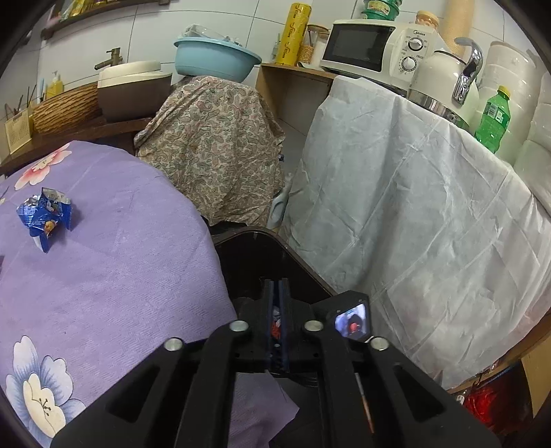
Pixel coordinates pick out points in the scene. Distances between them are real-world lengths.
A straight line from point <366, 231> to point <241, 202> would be 21.7 in long.
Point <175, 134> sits 21.8 in from the camera.
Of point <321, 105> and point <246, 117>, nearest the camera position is point <321, 105>.
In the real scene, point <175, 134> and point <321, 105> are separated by 17.7 in, point to point.
